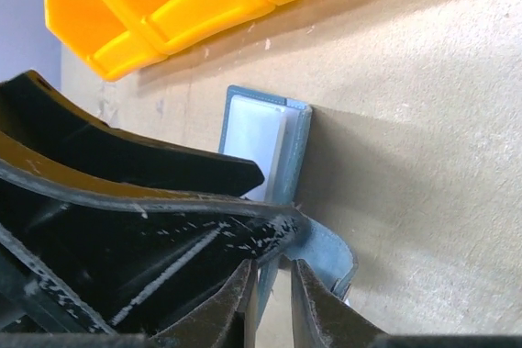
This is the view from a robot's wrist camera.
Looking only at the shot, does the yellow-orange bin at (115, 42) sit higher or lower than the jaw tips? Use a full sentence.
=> The yellow-orange bin at (115, 42) is higher in the shot.
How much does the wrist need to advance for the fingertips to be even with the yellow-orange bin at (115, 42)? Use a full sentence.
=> Along the gripper's pointing direction, the yellow-orange bin at (115, 42) lies ahead of the fingertips by 228 mm.
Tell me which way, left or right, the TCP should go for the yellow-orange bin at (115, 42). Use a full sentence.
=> Horizontally, the yellow-orange bin at (115, 42) is offset from the gripper to the left.
